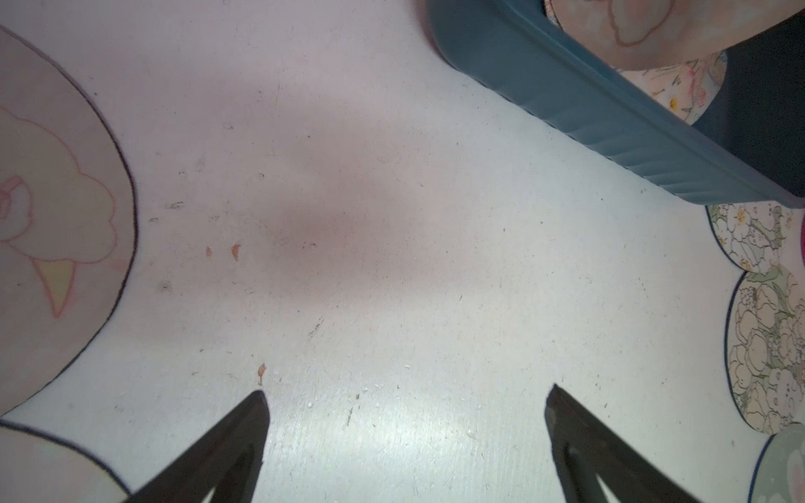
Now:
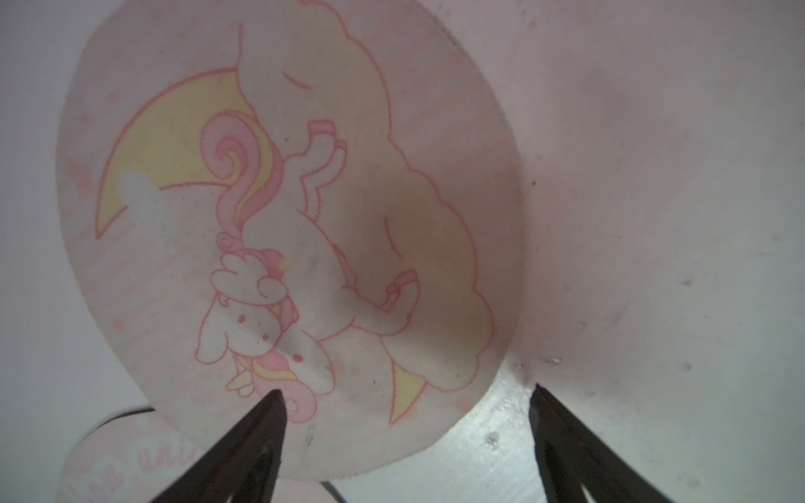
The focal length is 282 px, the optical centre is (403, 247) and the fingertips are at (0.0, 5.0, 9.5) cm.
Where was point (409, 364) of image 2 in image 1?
[49, 253]
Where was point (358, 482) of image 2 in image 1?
[54, 395]
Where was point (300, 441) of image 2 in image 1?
out of view
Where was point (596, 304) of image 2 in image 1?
[183, 156]
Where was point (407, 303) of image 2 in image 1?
[23, 205]
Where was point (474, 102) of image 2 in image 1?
out of view
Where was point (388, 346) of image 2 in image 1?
[20, 247]
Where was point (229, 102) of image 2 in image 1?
out of view
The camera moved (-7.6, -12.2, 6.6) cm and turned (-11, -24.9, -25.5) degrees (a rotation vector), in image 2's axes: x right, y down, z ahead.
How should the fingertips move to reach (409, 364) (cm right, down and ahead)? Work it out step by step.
Match in image 1: (49, 253)
Lens distortion: small
Corrected for the turn = (49, 253) rotated by (11, 24.9, 25.5) degrees = (281, 114)
Shift in y = 114 - 364 = -250 px
Pixels from centre = 114 - 247 = -133 px
Depth = (focal length * move down - pixels from centre * move ahead) / shift = (282 * (-12.2) - (-133) * 6.6) / (-250) = (-3440.4 - (-877.8)) / (-250) = -2562.6 / (-250) = 10.3 cm
Right of the camera ~ 0.2 cm
Down from the camera ~ 4.0 cm
From the fingertips = (right, down, depth) - fingertips = (0.2, 4.0, 10.3) - (0.0, 5.0, 9.5) = (0.2, -1.0, 0.8) cm
If I closed now, would that point be between the fingertips? maybe
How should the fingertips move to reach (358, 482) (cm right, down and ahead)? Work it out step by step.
Match in image 1: (54, 395)
Lens distortion: small
Corrected for the turn = (54, 395) rotated by (11, 24.9, 25.5) degrees = (259, 212)
Shift in y = 212 - 482 = -270 px
Pixels from centre = 212 - 247 = -35 px
Depth = (focal length * move down - pixels from centre * move ahead) / shift = (282 * (-12.2) - (-35) * 6.6) / (-270) = (-3440.4 - (-231)) / (-270) = -3209.4 / (-270) = 11.9 cm
Right of the camera ~ -1.9 cm
Down from the camera ~ 9.3 cm
From the fingertips = (right, down, depth) - fingertips = (-1.9, 9.3, 11.9) - (0.0, 5.0, 9.5) = (-1.9, 4.3, 2.4) cm
If I closed now, would that point be between the fingertips? no
